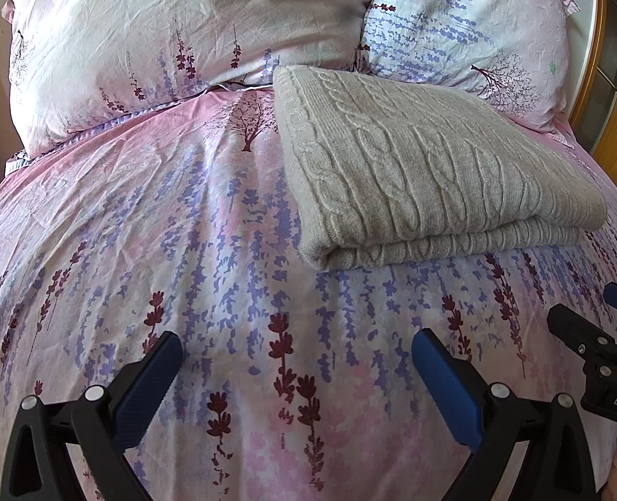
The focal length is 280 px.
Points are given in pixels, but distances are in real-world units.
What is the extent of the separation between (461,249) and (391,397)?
0.088m

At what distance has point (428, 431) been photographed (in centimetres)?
8.3

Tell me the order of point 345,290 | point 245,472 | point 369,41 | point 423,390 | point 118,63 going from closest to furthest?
1. point 245,472
2. point 423,390
3. point 345,290
4. point 118,63
5. point 369,41

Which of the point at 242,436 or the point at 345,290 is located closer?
the point at 242,436

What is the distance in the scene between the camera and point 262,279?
4.78 inches

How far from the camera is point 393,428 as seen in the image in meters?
0.083

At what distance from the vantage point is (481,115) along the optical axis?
177 mm

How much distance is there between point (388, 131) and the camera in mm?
116

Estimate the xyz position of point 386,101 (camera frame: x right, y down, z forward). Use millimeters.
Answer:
(50, -94, 151)

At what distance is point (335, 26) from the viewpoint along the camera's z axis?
9.22 inches

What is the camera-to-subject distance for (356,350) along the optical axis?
105mm

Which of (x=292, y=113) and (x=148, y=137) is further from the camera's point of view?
(x=148, y=137)

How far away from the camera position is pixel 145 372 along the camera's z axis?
0.073 m

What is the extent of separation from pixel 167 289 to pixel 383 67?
339 millimetres

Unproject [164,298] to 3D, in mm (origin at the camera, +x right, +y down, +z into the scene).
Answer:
(-70, 23, 120)

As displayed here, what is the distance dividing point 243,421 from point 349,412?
0.129ft

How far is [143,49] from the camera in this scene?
0.185 metres

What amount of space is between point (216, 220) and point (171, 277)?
41mm

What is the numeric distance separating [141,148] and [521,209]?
0.297 metres

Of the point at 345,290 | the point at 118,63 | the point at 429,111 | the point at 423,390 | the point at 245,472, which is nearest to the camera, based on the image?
the point at 245,472

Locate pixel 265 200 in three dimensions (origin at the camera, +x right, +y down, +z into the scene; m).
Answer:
(-0.025, -0.029, 0.158)

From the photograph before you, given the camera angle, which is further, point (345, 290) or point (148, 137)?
point (148, 137)

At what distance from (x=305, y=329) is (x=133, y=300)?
3.46 inches
